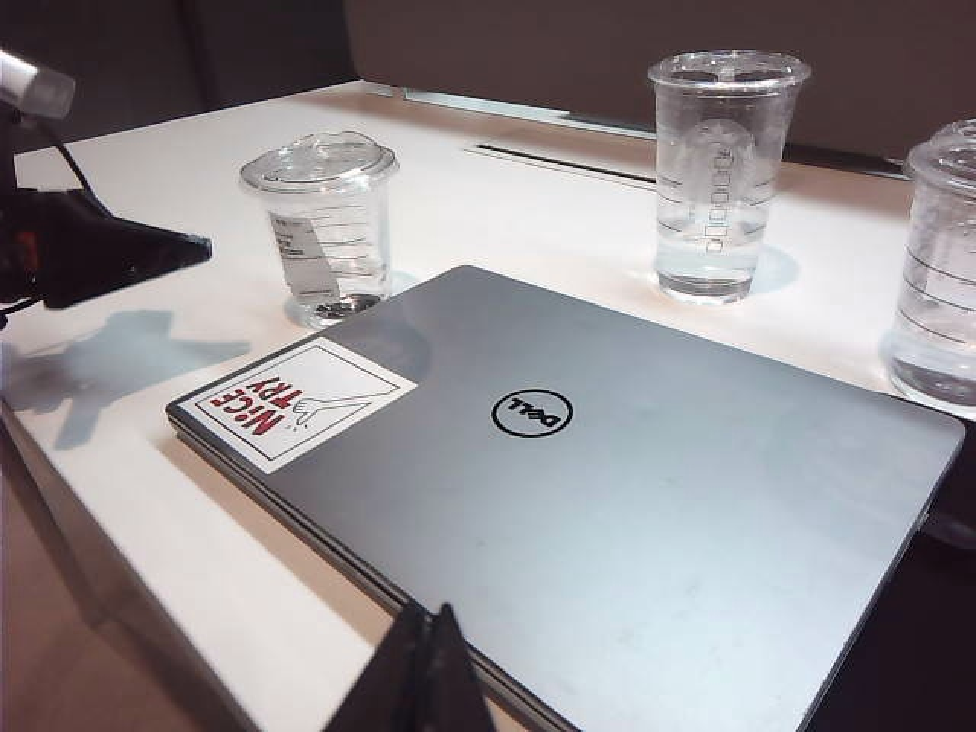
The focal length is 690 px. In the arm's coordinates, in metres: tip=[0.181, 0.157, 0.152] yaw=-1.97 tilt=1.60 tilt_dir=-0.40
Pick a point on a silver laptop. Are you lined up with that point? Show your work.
Silver laptop: at (662, 519)
Where the gripper would land if lowered straight down: below the image
Error right in the image ≈ 0.068 m
Error up in the image ≈ 0.145 m
Image right, in the arm's axes = (cos(yaw), sin(yaw)) = (cos(-1.97), sin(-1.97)) = (-0.389, -0.921)
Image up, in the arm's axes = (-sin(yaw), cos(yaw)) = (0.921, -0.389)
Move = error right × image right + error up × image up = 0.068 × (-0.389, -0.921) + 0.145 × (0.921, -0.389) = (0.107, -0.119) m
New position = tip + move = (0.181, 0.157) + (0.107, -0.119) = (0.288, 0.038) m
Length of the move = √(0.107² + (-0.119)²) = 0.160 m
Lined up (within 0.02 m)? 0.160 ≥ 0.02, so no
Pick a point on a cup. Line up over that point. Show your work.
Cup: at (726, 102)
Where the gripper would land if lowered straight down: below the image
Error right in the image ≈ 0.131 m
Error up in the image ≈ 0.357 m
Image right, in the arm's axes = (cos(yaw), sin(yaw)) = (cos(-1.97), sin(-1.97)) = (-0.389, -0.921)
Image up, in the arm's axes = (-sin(yaw), cos(yaw)) = (0.921, -0.389)
Move = error right × image right + error up × image up = 0.131 × (-0.389, -0.921) + 0.357 × (0.921, -0.389) = (0.278, -0.260) m
New position = tip + move = (0.181, 0.157) + (0.278, -0.260) = (0.459, -0.103) m
Length of the move = √(0.278² + (-0.260)²) = 0.381 m
Lined up before moving (within 0.02 m)? 0.381 ≥ 0.02, so no
